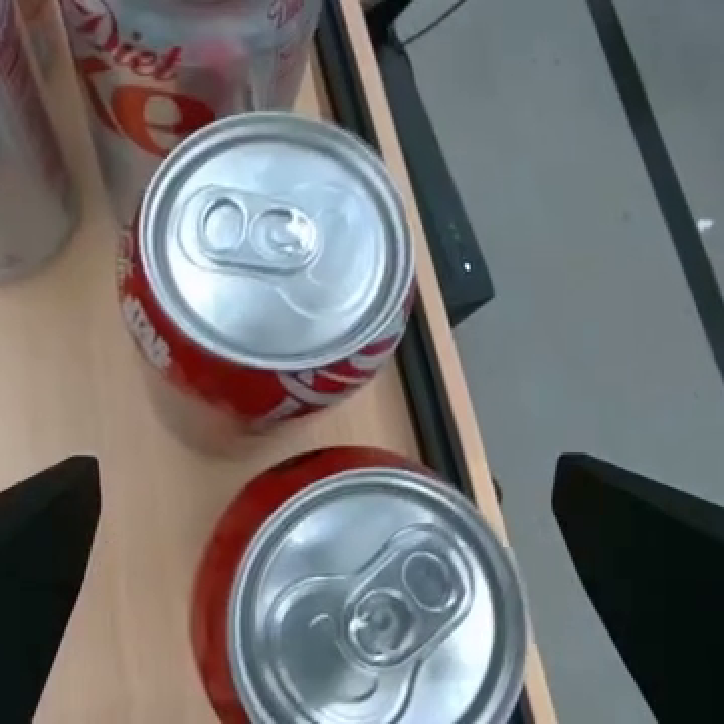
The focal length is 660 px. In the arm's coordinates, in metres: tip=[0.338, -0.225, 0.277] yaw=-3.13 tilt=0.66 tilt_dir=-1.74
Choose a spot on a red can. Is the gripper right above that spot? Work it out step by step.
Red can: at (369, 584)
Where the gripper would land: (325, 484)
Gap right in the image ≈ 0.008 m
Gap up in the image ≈ -0.017 m
Image right, in the arm's axes = (cos(yaw), sin(yaw)) = (cos(-3.13), sin(-3.13)) = (-1.000, -0.012)
Image up, in the arm's axes = (-sin(yaw), cos(yaw)) = (0.012, -1.000)
Move = gap right × image right + gap up × image up = 0.008 × (-1.000, -0.012) + (-0.017) × (0.012, -1.000) = (-0.008, 0.017) m
Goal = tip + move = (0.338, -0.225) + (-0.008, 0.017) = (0.330, -0.208) m
Length of the move = √((-0.008)² + 0.017²) = 0.019 m
Lined up (within 0.02 m)? 0.019 < 0.02, so yes
